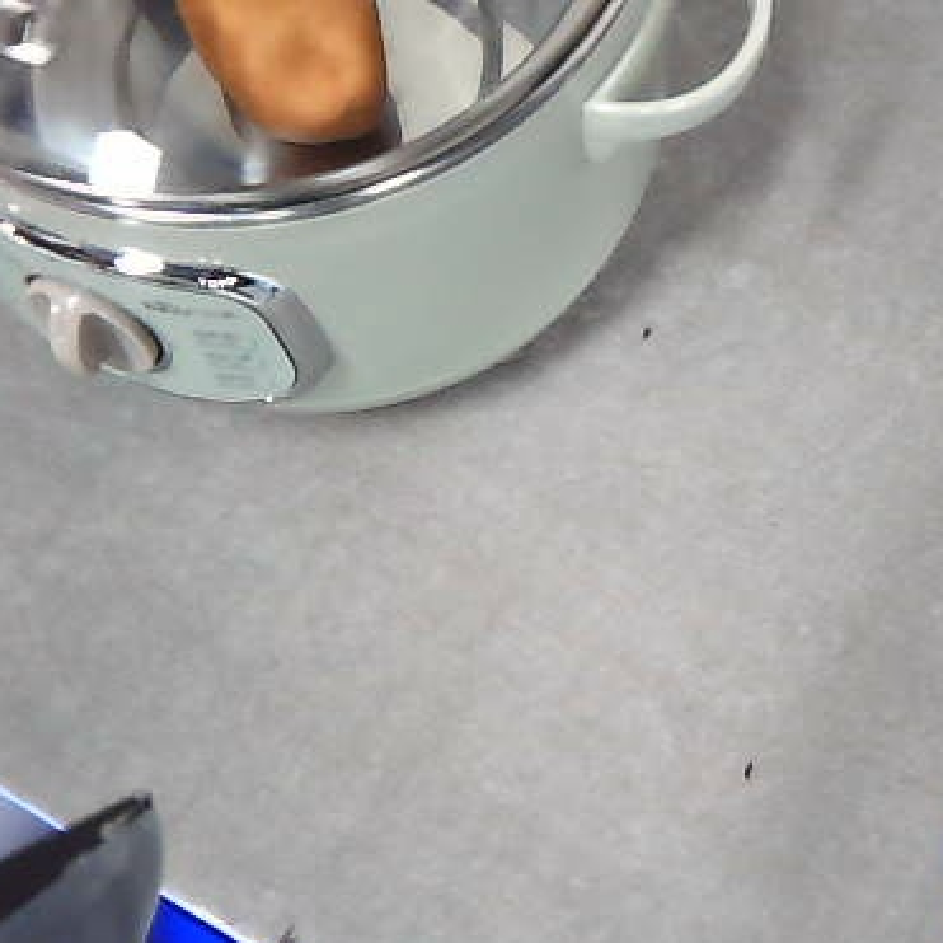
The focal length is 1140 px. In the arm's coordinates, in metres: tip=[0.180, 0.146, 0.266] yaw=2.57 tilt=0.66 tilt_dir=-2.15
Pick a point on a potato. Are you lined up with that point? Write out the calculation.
Potato: at (285, 64)
Going straight down, the gripper lands at: (569, 906)
Gap right in the image ≈ -0.085 m
Gap up in the image ≈ 0.232 m
Image right, in the arm's axes = (cos(yaw), sin(yaw)) = (cos(2.57), sin(2.57)) = (-0.841, 0.541)
Image up, in the arm's axes = (-sin(yaw), cos(yaw)) = (-0.541, -0.841)
Move = gap right · image right + gap up · image up = -0.085 · (-0.841, 0.541) + 0.232 · (-0.541, -0.841) = (-0.054, -0.241) m
New position = tip + move = (0.180, 0.146) + (-0.054, -0.241) = (0.126, -0.095) m
Length of the move = √((-0.054)² + (-0.241)²) = 0.247 m
Lined up (within 0.02 m)? 0.247 ≥ 0.02, so no
